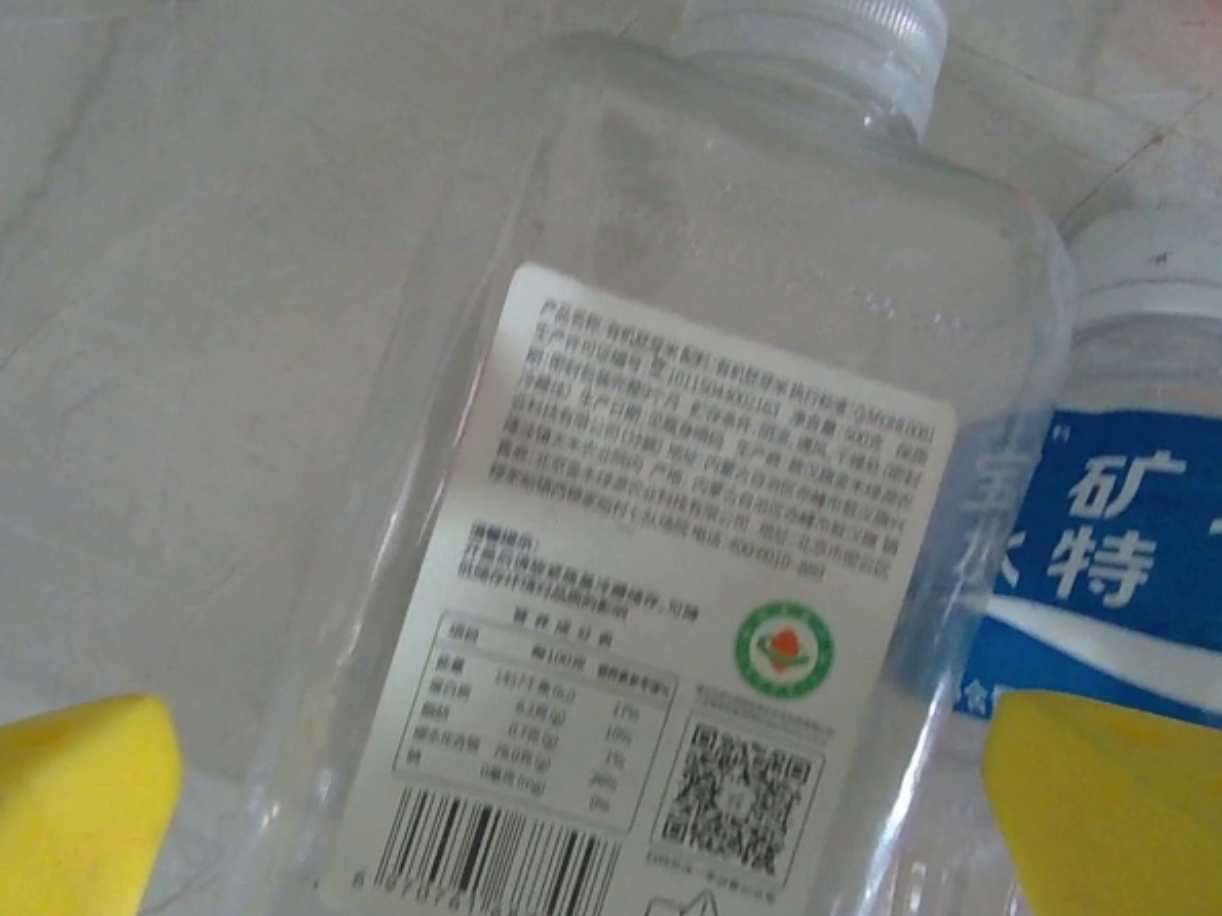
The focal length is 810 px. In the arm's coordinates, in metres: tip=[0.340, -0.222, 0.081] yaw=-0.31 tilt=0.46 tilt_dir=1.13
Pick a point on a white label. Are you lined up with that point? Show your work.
White label: at (682, 520)
Going straight down, the gripper lands at: (575, 709)
Offset right in the image ~ 0.014 m
Offset up in the image ~ 0.023 m
Image right, in the arm's axes = (cos(yaw), sin(yaw)) = (cos(-0.31), sin(-0.31)) = (0.952, -0.305)
Image up, in the arm's axes = (-sin(yaw), cos(yaw)) = (0.305, 0.952)
Move = offset right * image right + offset up * image up = 0.014 * (0.952, -0.305) + 0.023 * (0.305, 0.952) = (0.020, 0.018) m
Target = tip + move = (0.340, -0.222) + (0.020, 0.018) = (0.360, -0.204) m
Distance to move = sqrt(0.020**2 + 0.018**2) = 0.027 m
Lined up (within 0.02 m)? 0.027 >= 0.02, so no
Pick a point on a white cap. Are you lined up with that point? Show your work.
White cap: at (828, 7)
Going straight down, the gripper lands at: (575, 709)
Offset right in the image ~ 0.035 m
Offset up in the image ~ 0.092 m
Image right, in the arm's axes = (cos(yaw), sin(yaw)) = (cos(-0.31), sin(-0.31)) = (0.952, -0.305)
Image up, in the arm's axes = (-sin(yaw), cos(yaw)) = (0.305, 0.952)
Move = offset right * image right + offset up * image up = 0.035 * (0.952, -0.305) + 0.092 * (0.305, 0.952) = (0.061, 0.077) m
Target = tip + move = (0.340, -0.222) + (0.061, 0.077) = (0.401, -0.145) m
Distance to move = sqrt(0.061**2 + 0.077**2) = 0.098 m
Lined up (within 0.02 m)? 0.098 >= 0.02, so no
